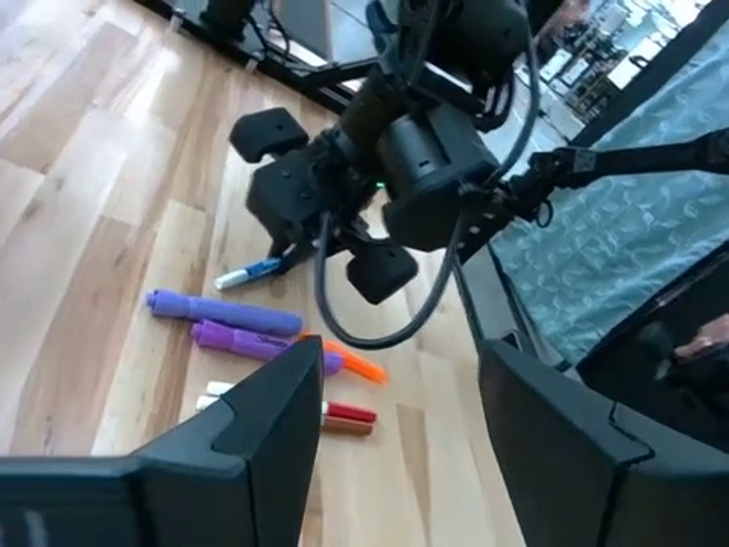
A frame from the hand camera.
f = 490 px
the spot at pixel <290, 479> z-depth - 8 cm
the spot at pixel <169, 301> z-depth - 35 cm
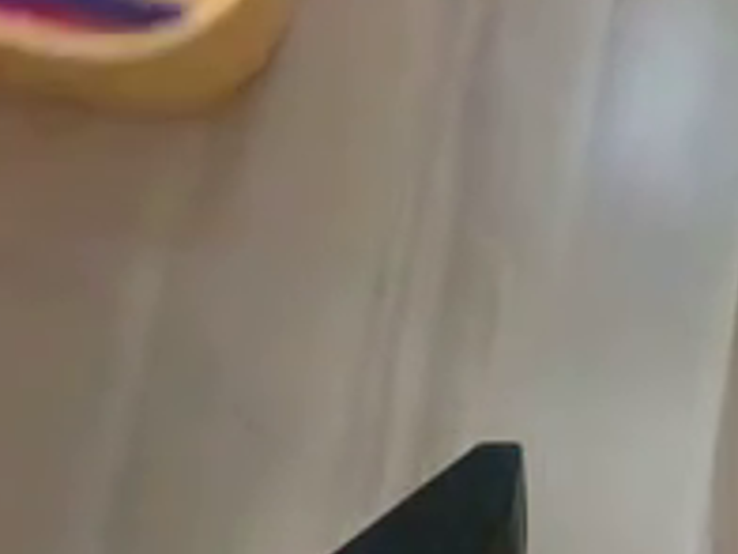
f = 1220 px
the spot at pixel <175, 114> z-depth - 31 cm
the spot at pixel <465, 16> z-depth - 31 cm
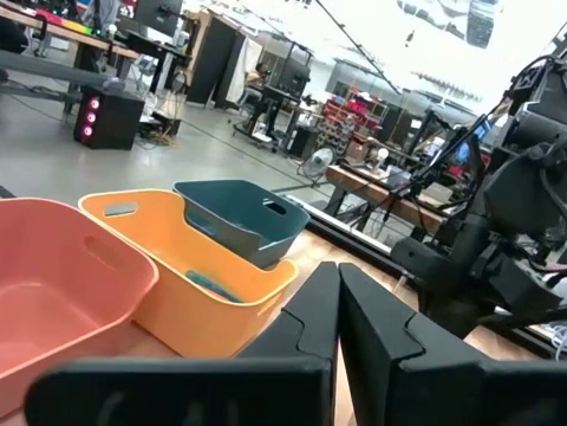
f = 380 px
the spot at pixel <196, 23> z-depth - 449 cm
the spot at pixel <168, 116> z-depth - 415 cm
